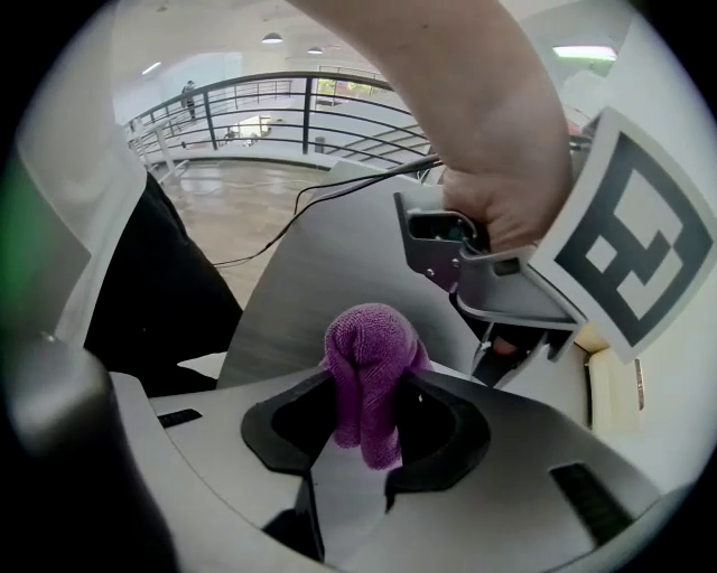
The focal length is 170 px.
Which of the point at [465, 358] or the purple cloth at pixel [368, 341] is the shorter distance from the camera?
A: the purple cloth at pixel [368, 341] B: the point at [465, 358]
A: the purple cloth at pixel [368, 341]
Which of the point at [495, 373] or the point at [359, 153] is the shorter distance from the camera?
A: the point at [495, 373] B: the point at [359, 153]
A: the point at [495, 373]
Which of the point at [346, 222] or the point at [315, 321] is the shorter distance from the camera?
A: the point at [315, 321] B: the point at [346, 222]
A: the point at [315, 321]
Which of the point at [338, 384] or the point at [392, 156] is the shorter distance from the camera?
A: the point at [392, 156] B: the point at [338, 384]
B: the point at [338, 384]
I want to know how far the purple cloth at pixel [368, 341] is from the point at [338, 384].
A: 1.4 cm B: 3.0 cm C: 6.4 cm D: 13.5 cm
B: 3.0 cm
